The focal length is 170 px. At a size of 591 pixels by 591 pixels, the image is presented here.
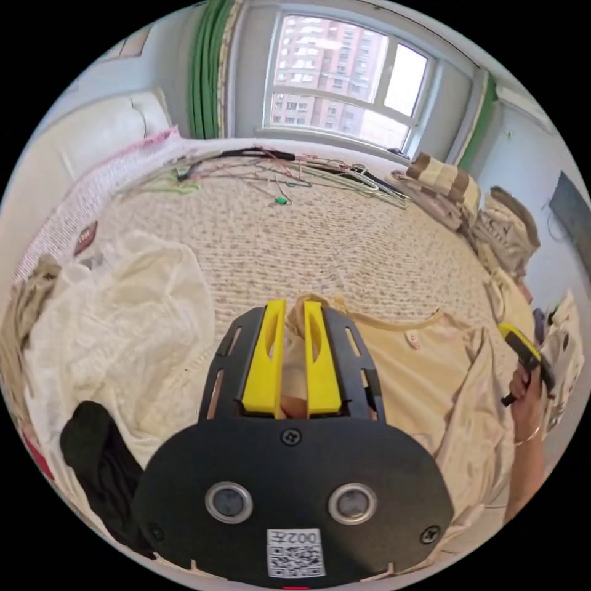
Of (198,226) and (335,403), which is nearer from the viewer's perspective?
(335,403)

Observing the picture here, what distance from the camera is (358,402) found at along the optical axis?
0.061 metres

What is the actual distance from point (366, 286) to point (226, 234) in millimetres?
270

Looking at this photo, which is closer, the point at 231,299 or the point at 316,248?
the point at 231,299

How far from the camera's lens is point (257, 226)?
32.6cm

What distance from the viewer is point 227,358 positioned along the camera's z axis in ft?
0.253

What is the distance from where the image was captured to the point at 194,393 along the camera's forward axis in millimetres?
143

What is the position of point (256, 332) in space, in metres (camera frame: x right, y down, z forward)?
(-0.023, 0.016, 0.092)

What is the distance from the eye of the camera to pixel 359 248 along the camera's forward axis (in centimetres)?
32.6

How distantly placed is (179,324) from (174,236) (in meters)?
0.225

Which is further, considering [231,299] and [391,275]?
[391,275]

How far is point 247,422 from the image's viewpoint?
4.9 centimetres

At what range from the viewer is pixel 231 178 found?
0.440 metres

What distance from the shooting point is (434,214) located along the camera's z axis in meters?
0.499

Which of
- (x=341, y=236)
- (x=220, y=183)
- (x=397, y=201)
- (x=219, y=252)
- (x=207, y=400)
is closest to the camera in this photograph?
(x=207, y=400)

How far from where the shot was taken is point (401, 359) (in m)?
0.209

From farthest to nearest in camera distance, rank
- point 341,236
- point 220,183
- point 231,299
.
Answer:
1. point 220,183
2. point 341,236
3. point 231,299

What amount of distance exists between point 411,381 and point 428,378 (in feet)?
0.108

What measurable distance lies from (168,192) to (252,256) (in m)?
0.410

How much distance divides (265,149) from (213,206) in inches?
19.08

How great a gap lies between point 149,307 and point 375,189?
681 mm

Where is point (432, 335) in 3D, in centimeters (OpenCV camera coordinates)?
(22.4, 5.6, 23.7)

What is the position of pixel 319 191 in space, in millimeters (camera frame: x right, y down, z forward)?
(62, -323, 451)
